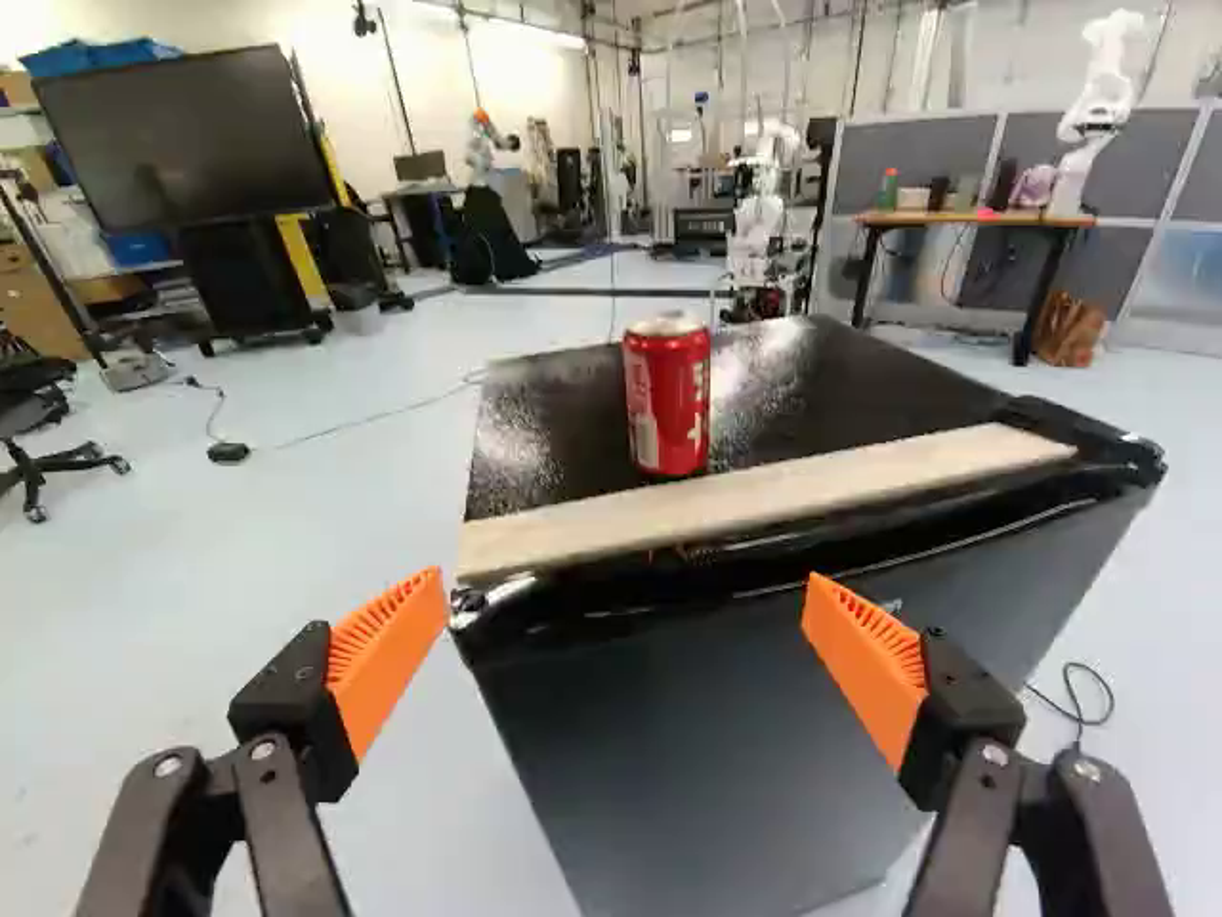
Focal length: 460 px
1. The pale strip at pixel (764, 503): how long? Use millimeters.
429 millimeters.
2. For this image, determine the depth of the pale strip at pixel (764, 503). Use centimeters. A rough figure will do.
30 centimeters.
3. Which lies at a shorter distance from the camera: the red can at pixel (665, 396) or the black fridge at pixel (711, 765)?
The red can.
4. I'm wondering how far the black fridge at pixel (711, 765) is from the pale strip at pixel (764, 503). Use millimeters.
233 millimeters.
